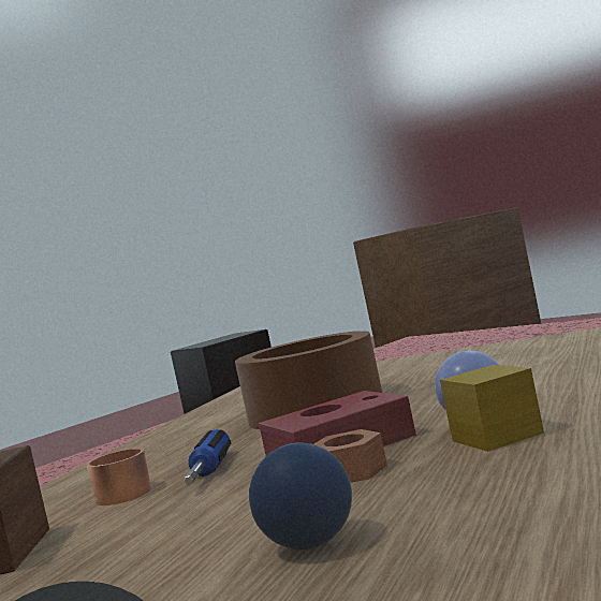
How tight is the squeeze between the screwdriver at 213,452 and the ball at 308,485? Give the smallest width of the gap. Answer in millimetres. 101
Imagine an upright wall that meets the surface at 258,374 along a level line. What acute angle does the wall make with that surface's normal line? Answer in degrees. 90
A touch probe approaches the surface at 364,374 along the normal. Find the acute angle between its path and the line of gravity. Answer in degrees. 90
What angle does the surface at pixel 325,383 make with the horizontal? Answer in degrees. 90
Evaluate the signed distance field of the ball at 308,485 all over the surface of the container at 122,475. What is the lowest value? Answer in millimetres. 138
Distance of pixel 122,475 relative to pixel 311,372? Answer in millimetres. 149
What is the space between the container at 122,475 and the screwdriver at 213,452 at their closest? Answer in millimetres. 23
